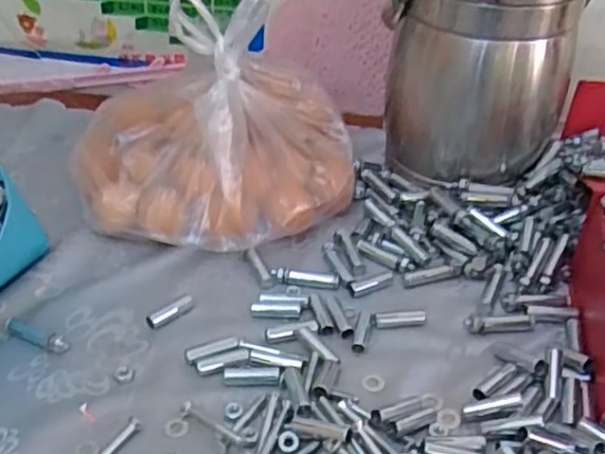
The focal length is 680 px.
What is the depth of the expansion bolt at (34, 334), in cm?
51.3
